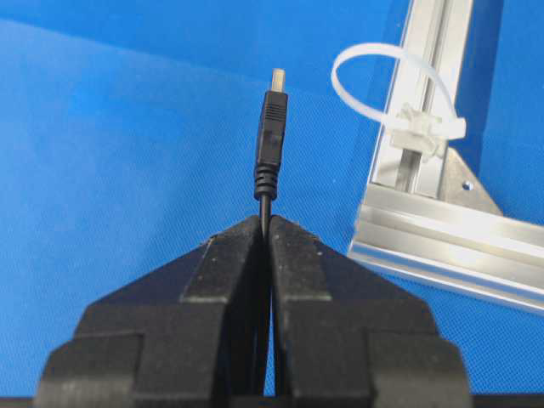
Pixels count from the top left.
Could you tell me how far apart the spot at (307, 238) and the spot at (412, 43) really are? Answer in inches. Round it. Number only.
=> 7
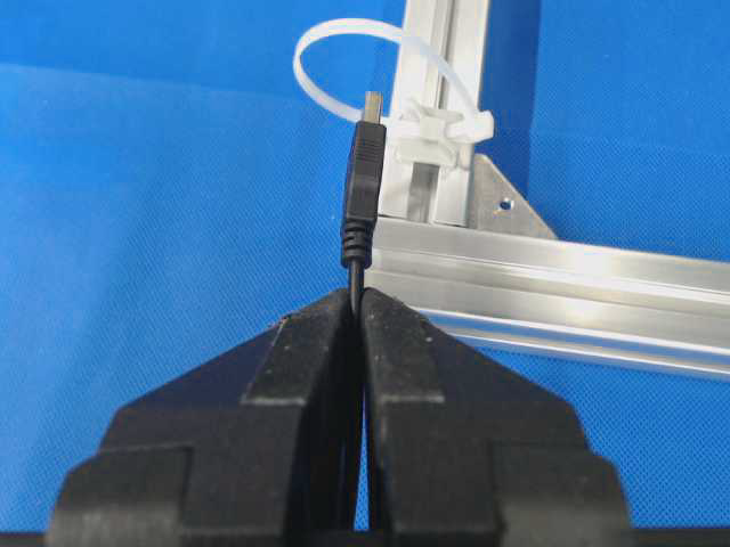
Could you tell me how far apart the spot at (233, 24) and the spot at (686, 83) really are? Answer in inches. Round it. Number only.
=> 7
